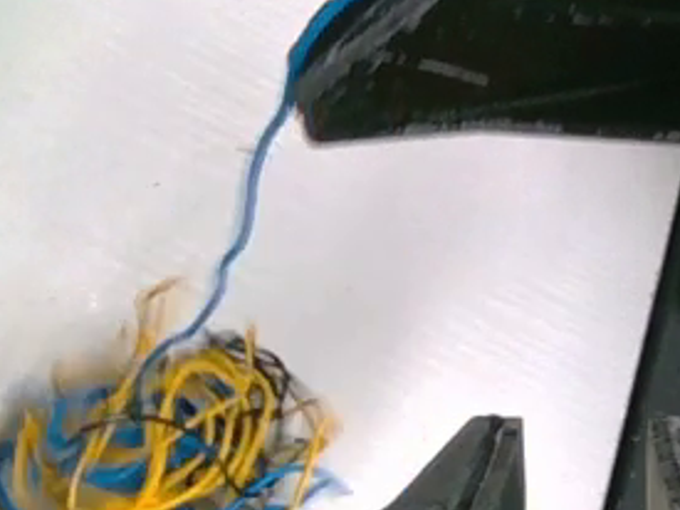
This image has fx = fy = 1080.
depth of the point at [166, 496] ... 32.4 cm.
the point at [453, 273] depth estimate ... 39.9 cm.
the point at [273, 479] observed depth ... 34.7 cm.
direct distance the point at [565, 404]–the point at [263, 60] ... 16.6 cm.
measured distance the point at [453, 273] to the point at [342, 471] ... 8.7 cm.
